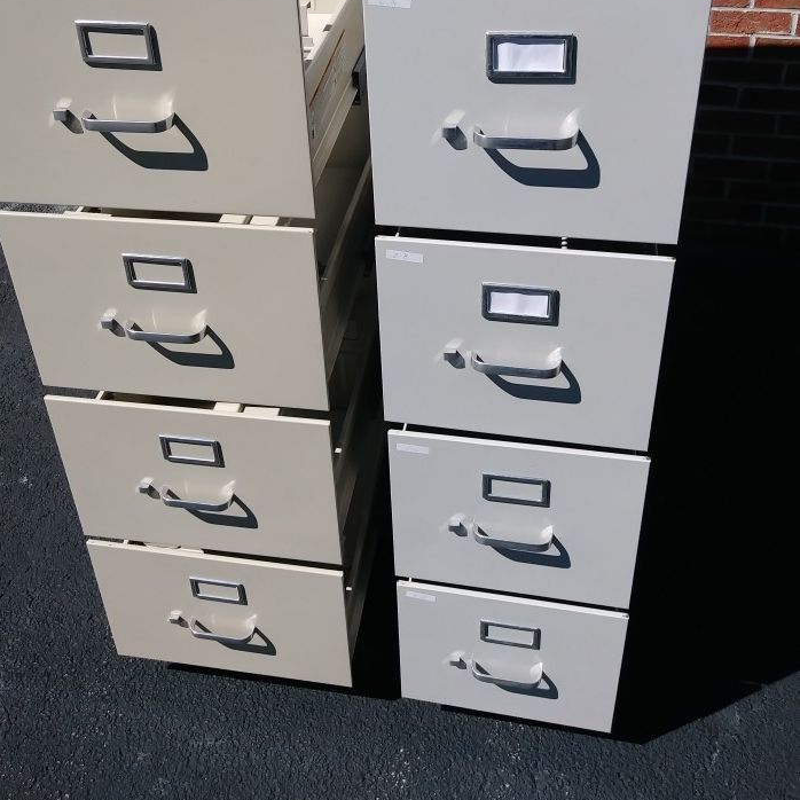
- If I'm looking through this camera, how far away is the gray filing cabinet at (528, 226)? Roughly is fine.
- I'd estimate 207 centimeters.
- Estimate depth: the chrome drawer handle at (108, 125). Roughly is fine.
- Close to 208 centimeters.
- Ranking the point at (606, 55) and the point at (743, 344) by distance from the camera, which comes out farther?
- I'd go with the point at (743, 344).
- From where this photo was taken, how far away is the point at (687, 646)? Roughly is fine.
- The camera is 263 centimeters from the point at (687, 646).
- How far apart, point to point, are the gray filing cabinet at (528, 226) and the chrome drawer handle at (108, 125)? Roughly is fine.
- The distance is about 58 centimeters.
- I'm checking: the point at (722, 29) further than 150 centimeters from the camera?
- Yes.
